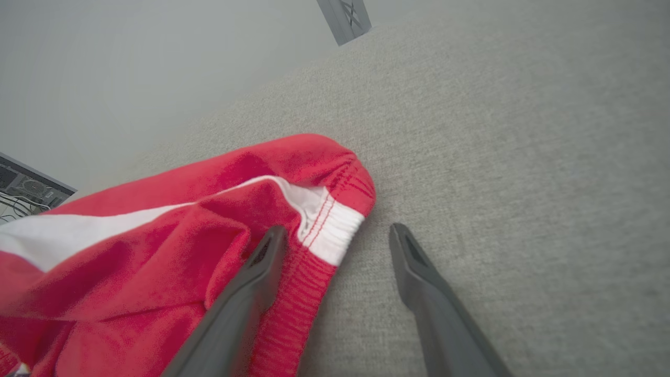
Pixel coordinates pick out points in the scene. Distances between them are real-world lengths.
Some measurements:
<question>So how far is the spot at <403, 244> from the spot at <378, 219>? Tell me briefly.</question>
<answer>Just about 2.1 cm.</answer>
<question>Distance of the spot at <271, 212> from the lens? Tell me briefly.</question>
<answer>Somewhere near 11.2 cm.</answer>
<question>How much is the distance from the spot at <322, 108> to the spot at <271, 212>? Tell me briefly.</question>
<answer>~10.2 cm</answer>
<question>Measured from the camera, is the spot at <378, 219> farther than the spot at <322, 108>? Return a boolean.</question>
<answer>false</answer>
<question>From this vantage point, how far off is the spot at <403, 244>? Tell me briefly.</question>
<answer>Close to 9.1 cm.</answer>
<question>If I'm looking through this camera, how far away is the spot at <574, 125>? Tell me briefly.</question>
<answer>9.4 cm or so.</answer>
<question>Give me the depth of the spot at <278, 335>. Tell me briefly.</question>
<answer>It's roughly 9.1 cm from the lens.</answer>
